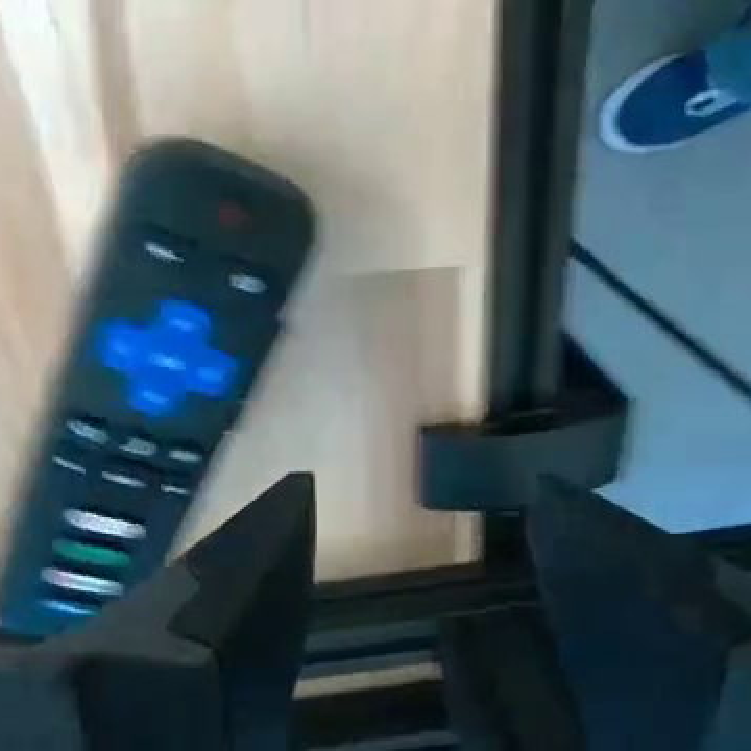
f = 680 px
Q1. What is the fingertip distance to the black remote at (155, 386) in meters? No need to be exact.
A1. The gap is 0.06 meters.

